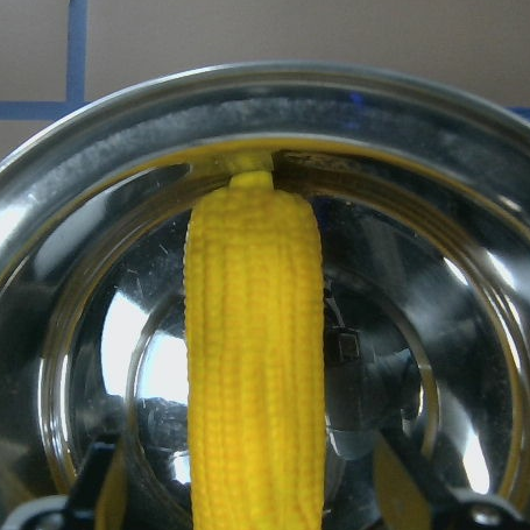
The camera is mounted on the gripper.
For a straight-on approach to the corn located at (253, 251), what lateral and vertical repositioning does the gripper need first in inches? -> 0.1 inches right / 2.3 inches up
How far forward until the jaws are level with the corn in inches? -> 1.1 inches
